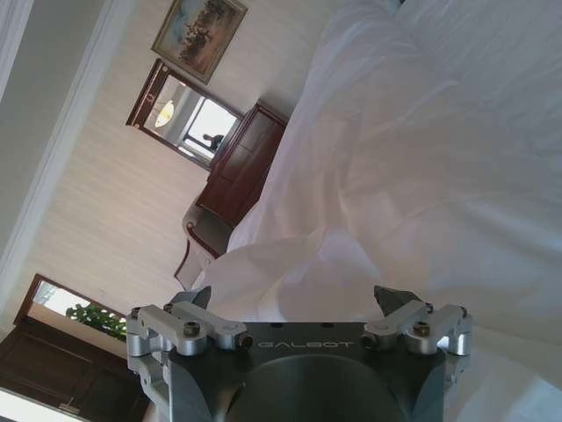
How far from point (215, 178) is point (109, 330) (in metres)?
3.42

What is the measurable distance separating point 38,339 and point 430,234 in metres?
5.46

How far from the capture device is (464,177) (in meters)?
0.36

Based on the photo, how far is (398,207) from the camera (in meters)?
0.39

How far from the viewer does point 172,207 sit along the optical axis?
3.93 m

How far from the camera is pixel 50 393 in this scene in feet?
13.43

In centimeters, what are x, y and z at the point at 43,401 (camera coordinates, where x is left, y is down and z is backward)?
(274.4, 221.5, -401.0)

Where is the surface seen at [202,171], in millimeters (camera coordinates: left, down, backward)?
(816, -453, -3774)

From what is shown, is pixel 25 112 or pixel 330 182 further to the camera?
pixel 25 112

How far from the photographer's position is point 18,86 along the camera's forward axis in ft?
8.62

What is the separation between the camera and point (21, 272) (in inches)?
165.94

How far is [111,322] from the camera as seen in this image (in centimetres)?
495.7

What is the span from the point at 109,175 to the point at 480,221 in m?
4.04

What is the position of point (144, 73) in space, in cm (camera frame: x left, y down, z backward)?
(131.1, -138.5, -338.6)

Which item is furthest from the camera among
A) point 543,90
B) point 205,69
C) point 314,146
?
point 205,69

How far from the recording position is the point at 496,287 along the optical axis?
27.2 centimetres

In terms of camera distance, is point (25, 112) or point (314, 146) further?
point (25, 112)

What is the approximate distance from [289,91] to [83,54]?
6.509ft

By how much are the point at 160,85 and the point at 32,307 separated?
353.0 cm

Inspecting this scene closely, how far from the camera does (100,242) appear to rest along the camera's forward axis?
4.08 meters

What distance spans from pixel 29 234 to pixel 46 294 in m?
1.01

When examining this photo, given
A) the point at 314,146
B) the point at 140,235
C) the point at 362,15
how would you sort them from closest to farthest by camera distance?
1. the point at 314,146
2. the point at 362,15
3. the point at 140,235
